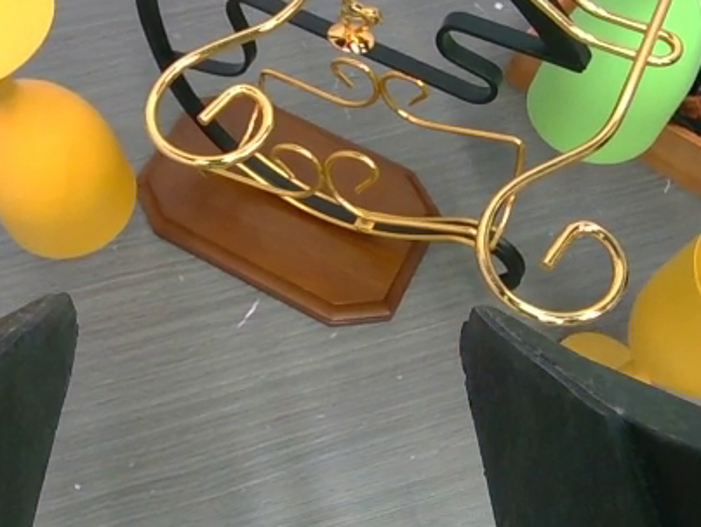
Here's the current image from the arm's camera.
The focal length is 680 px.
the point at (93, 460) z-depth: 44 cm
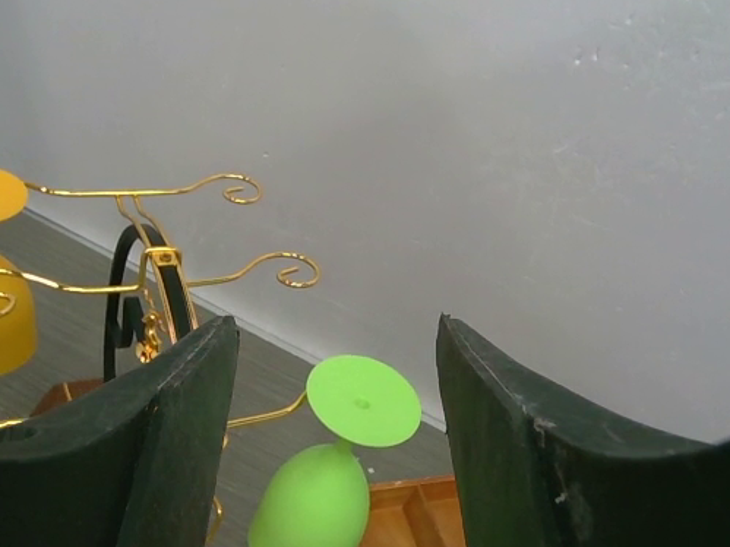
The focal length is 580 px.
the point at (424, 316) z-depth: 70 cm
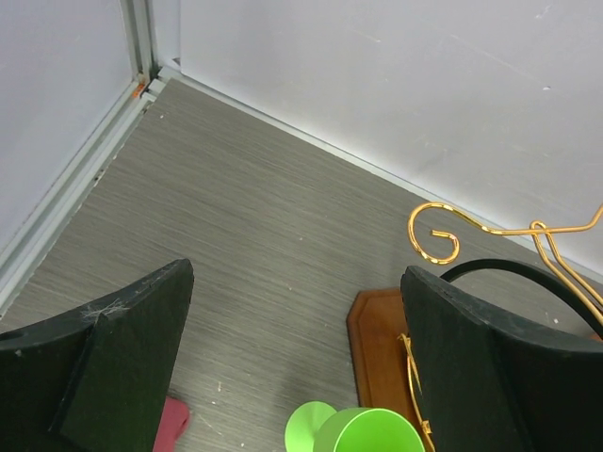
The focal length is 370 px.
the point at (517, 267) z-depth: 32 cm
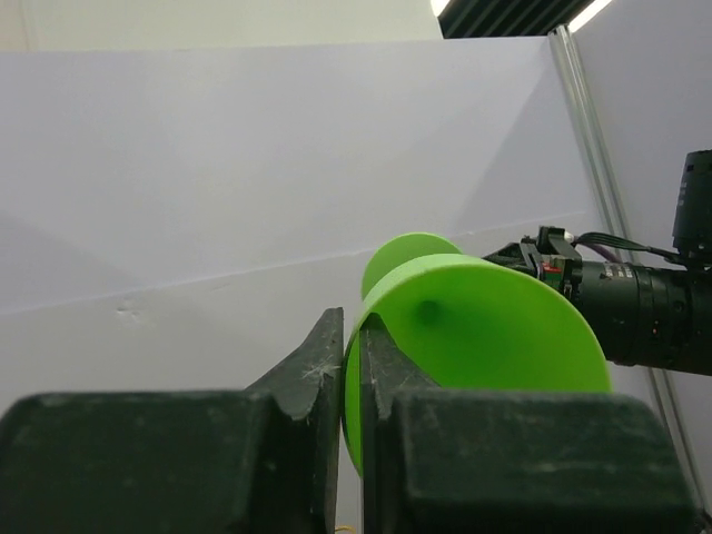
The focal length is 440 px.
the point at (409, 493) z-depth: 3 cm
